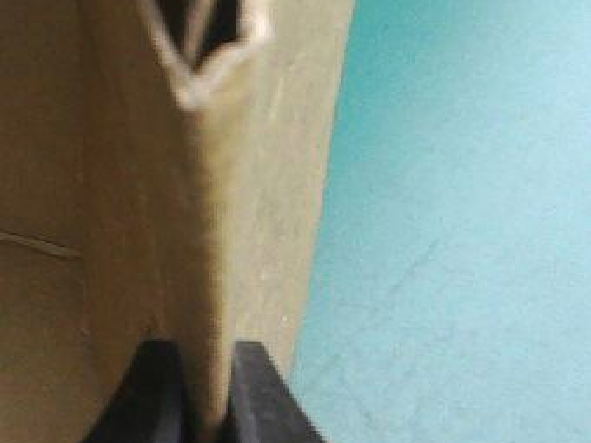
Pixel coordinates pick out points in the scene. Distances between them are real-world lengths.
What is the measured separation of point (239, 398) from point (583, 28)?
29.7 cm

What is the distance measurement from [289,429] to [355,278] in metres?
0.186

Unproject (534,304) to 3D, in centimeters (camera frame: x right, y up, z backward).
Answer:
(7.4, -2.6, -28.3)

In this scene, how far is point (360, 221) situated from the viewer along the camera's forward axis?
292 millimetres

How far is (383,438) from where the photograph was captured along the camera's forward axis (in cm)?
25.3

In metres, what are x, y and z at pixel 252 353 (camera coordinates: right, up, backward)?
(-0.006, -0.018, -0.115)

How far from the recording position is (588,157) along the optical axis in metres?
0.319

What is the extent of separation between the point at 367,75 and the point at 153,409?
0.247m

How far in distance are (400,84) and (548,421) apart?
0.430 feet

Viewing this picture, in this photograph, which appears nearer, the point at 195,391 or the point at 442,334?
the point at 195,391

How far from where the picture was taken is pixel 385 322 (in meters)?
0.273

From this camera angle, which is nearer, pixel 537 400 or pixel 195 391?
pixel 195 391

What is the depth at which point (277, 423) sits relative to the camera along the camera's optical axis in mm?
96

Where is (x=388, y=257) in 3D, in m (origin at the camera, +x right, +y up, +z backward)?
(0.030, -0.012, -0.286)

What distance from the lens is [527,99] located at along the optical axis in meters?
0.330

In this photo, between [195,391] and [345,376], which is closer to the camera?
[195,391]

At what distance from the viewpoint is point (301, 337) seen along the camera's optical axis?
26.7cm

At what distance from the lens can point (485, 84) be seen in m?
0.332

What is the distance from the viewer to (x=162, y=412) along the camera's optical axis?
9.6 cm

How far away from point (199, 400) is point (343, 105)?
8.86 inches

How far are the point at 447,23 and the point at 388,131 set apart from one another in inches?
2.46
